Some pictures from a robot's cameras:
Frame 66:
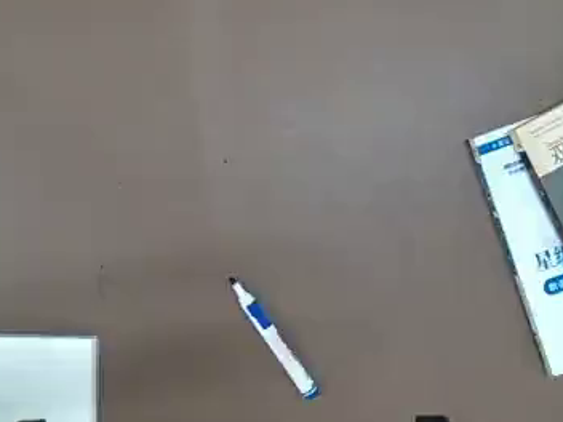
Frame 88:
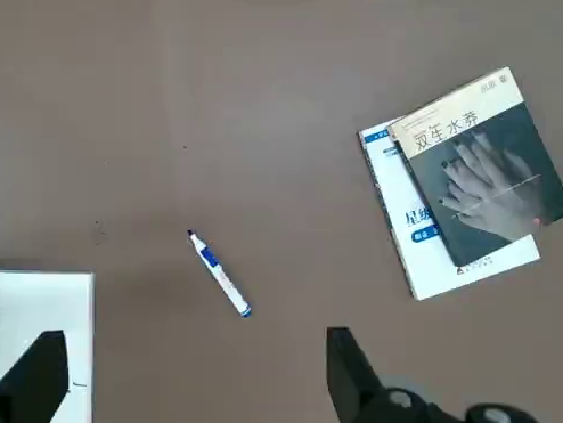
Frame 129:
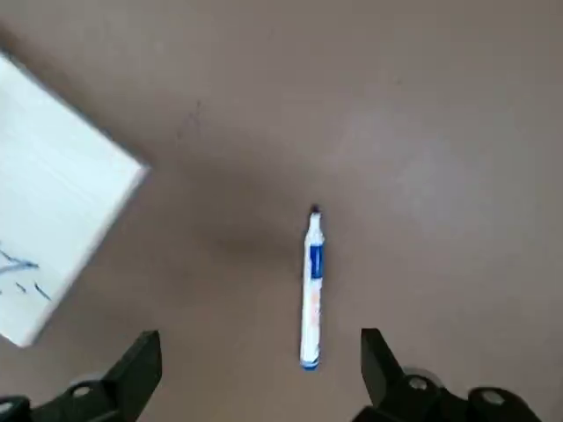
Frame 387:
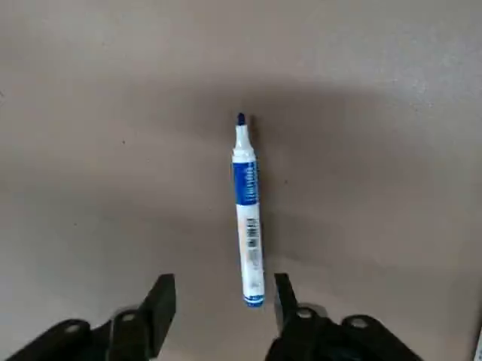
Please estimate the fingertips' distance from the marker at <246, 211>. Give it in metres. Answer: About 0.051 m.
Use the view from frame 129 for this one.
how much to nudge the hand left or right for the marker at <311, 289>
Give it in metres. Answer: 0.031 m right.
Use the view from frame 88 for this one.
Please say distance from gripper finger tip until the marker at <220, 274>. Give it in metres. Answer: About 0.433 m.
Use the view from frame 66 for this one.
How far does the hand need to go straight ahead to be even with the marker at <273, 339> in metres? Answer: About 0.416 m.
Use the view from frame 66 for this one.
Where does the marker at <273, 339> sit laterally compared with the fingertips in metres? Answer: 0.009 m right.
